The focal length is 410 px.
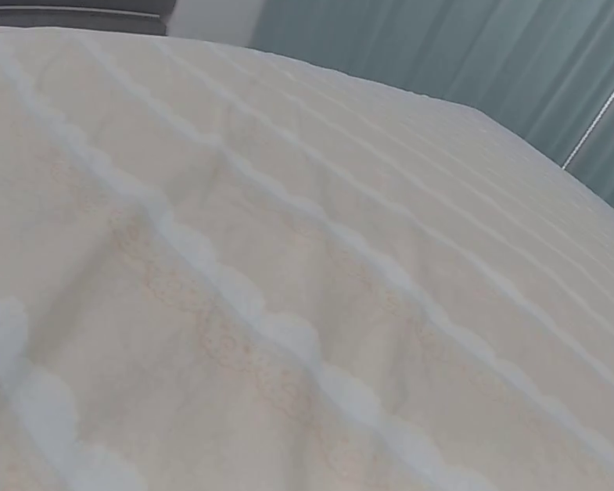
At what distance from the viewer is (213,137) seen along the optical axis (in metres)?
0.267

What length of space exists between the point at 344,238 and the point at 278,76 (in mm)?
323

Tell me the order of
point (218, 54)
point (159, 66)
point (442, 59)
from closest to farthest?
point (159, 66)
point (218, 54)
point (442, 59)

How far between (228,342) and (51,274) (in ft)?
0.216

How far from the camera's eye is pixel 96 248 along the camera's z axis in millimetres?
151

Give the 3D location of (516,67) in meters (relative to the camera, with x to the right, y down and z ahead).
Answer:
(0.740, -0.702, 1.358)

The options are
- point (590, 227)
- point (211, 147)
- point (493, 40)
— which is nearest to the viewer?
point (211, 147)

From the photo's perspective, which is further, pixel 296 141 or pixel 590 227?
pixel 590 227

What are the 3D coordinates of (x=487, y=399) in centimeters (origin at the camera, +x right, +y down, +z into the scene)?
(7.6, 6.5, 15.1)

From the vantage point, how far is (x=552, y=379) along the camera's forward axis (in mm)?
178

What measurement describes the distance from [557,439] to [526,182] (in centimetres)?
52.3

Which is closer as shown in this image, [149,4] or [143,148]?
[143,148]

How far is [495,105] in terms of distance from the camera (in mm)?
1441

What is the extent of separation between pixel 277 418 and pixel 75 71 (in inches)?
11.70

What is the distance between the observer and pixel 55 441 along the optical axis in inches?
3.57

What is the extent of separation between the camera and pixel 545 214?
453 mm

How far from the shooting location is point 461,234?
0.929 feet

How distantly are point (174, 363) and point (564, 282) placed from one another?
1.012 ft

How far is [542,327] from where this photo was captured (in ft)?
0.712

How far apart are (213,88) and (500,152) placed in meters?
0.560

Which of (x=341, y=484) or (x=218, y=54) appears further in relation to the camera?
(x=218, y=54)

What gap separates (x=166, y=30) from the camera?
182.3 centimetres

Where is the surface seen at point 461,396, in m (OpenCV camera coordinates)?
(0.062, 0.061, 0.149)
